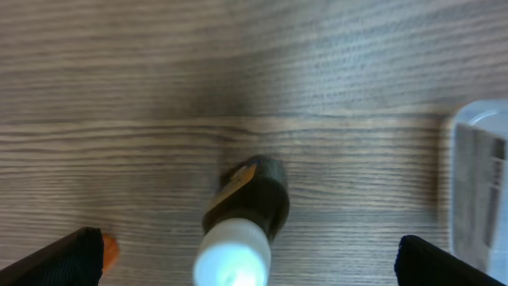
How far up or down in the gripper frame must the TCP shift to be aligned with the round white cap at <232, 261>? Down 2.3 centimeters
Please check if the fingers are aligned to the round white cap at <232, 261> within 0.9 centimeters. No
